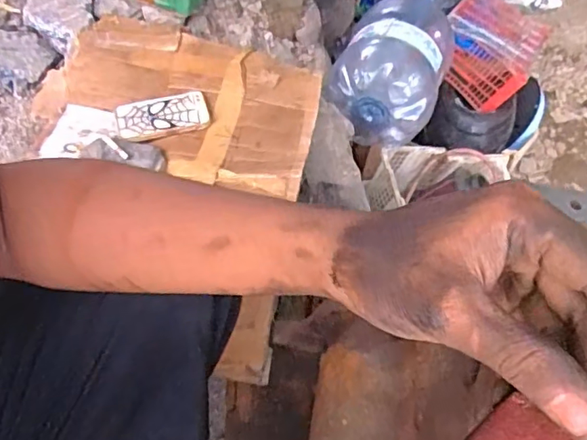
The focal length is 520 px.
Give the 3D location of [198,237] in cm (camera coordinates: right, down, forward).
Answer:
(-5.1, 1.0, 27.6)

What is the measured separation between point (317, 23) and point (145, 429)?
1.062 m

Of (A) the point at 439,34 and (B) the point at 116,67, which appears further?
(A) the point at 439,34

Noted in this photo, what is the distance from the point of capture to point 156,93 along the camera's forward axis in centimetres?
91.3

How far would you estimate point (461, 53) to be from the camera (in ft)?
4.351

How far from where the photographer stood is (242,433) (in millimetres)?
680

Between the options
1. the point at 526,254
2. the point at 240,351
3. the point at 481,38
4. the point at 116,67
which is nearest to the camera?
the point at 526,254

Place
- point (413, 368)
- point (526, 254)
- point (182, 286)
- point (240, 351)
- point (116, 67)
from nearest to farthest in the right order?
point (526, 254), point (182, 286), point (413, 368), point (240, 351), point (116, 67)

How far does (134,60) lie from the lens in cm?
93.8

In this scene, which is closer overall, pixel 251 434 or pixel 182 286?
pixel 182 286

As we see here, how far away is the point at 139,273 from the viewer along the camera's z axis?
0.975 ft

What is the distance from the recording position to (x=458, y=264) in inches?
7.94

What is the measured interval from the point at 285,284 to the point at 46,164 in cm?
17.9

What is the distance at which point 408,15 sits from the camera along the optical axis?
1.179m

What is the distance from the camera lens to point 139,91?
915 mm

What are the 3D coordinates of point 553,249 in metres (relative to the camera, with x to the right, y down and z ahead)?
(0.097, 0.011, 0.196)

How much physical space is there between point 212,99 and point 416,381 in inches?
24.82

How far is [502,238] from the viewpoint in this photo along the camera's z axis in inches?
7.94

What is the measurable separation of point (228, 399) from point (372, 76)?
688mm

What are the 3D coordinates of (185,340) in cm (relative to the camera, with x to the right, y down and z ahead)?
(-8.3, 9.2, 40.0)

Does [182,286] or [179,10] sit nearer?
[182,286]

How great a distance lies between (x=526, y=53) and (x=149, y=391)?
1.374 metres

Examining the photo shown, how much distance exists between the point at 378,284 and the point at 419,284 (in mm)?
18
